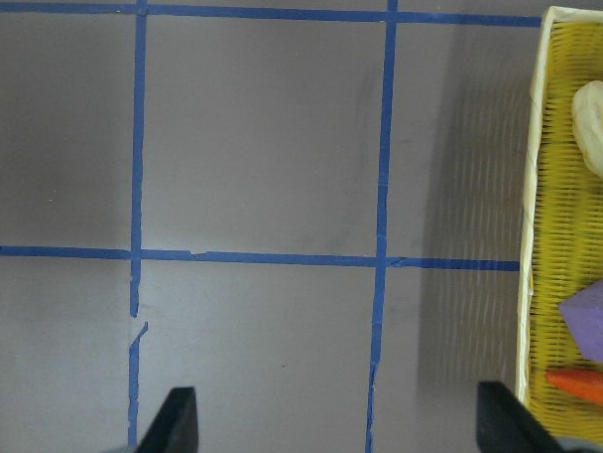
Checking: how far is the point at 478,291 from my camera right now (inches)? 18.0 in
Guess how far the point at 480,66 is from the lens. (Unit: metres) 0.446 m
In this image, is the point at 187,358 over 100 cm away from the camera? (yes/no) no
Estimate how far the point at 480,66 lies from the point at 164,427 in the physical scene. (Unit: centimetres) 43.9 cm
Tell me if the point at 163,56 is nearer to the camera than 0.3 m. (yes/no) no
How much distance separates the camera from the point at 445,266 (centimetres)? 45.7 cm
